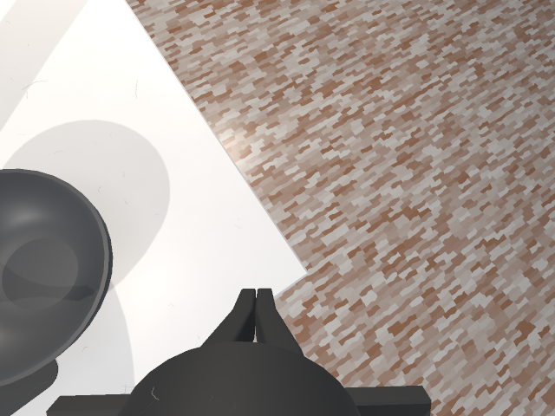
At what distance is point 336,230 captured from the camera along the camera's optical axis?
95.3 cm

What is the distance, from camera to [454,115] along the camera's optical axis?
1.100m

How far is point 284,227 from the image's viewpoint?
0.940 metres

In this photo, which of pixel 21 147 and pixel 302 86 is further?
pixel 302 86

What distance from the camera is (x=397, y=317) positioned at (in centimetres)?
90.3

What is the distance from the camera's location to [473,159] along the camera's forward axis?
106.1 cm

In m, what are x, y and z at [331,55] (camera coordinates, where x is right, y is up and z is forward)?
(0.202, 0.566, 1.116)

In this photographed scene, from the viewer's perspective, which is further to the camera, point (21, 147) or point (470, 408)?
point (470, 408)

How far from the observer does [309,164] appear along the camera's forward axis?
39.38 inches

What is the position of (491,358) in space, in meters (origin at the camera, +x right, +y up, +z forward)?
(0.640, -0.450, 0.898)

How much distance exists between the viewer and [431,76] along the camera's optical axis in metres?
1.133

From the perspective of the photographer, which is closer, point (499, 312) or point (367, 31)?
point (499, 312)

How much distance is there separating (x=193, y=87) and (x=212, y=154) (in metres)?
0.849

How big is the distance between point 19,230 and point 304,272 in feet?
0.820

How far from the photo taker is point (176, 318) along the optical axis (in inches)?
10.12

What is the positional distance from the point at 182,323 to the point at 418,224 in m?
0.908

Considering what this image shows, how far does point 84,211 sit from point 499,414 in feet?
3.830
